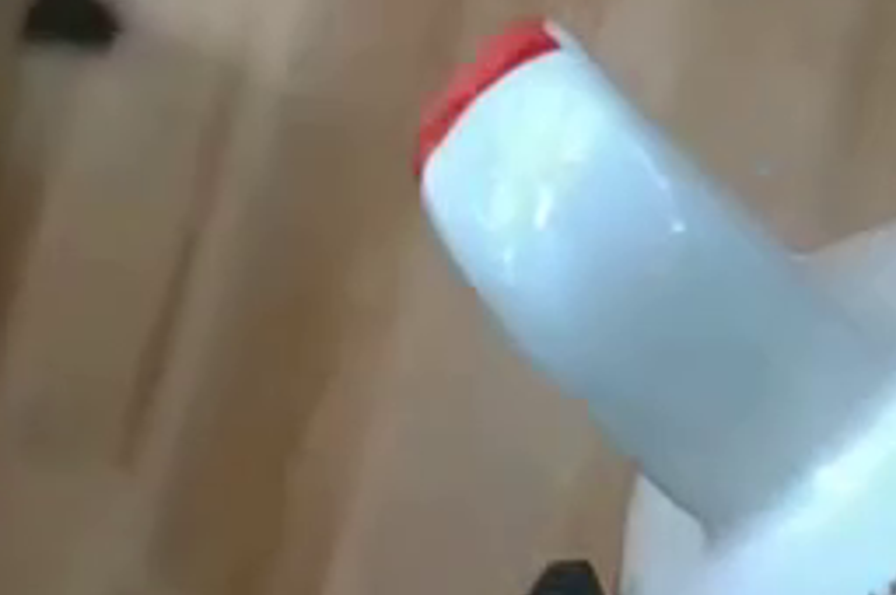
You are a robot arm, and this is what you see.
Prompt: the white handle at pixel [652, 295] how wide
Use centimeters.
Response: 1.5 cm

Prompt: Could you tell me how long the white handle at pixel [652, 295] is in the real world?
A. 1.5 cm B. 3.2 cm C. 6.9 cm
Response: B. 3.2 cm

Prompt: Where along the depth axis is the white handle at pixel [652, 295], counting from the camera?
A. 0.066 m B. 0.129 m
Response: A. 0.066 m

